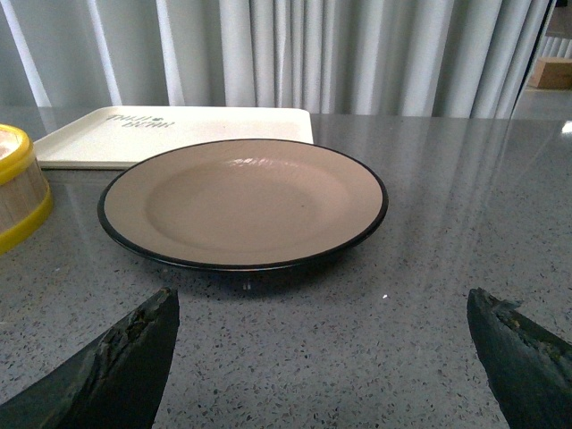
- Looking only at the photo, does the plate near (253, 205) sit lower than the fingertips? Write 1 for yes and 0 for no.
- 0.
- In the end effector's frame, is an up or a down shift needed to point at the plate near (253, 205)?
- Down.
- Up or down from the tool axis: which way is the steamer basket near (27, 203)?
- Down.
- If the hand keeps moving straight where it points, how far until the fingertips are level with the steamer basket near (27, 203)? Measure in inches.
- 7.8 inches.
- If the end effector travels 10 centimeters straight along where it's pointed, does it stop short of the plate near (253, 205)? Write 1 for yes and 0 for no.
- 1
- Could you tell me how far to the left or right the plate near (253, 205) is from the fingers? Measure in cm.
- Left by 3.9 centimeters.
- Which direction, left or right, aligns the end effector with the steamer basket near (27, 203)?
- Left.
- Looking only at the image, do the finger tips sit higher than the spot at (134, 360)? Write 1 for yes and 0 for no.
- 1.
